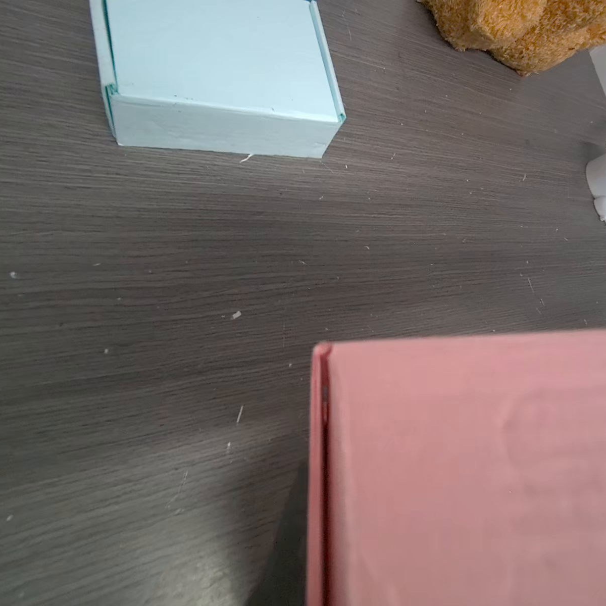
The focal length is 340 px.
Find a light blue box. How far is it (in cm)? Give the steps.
Location: (217, 77)
Edge pixels: (100, 78), (336, 78)
Size in the image = 336 − 100 = 236 px
Physical size ≈ 15.4 cm
Depth = focal length × physical size / size in the image = 340 × 15.4 / 236 = 22.2 cm
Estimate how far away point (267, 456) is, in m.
0.207
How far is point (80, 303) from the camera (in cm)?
18.6
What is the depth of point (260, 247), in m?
0.241
